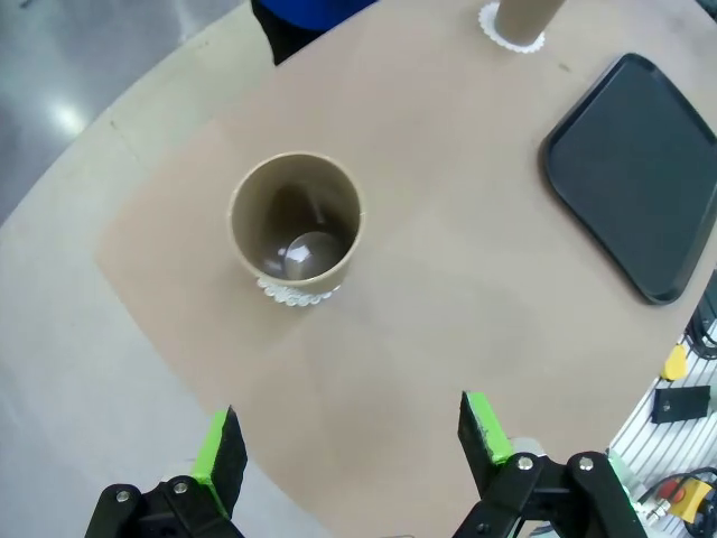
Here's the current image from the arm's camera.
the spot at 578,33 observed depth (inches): 18.3
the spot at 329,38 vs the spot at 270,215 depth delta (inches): 5.2
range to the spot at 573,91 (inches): 17.6
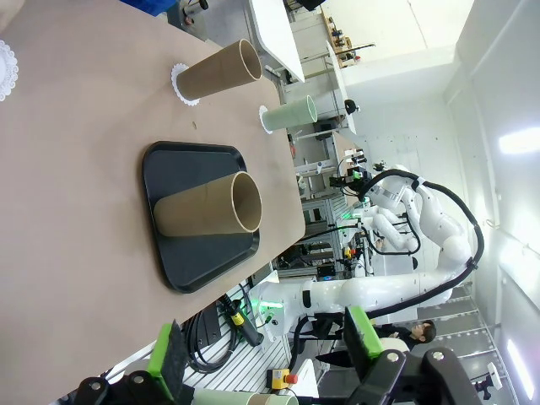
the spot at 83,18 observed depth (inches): 13.2
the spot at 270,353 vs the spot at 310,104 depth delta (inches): 7.2
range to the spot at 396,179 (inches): 39.7
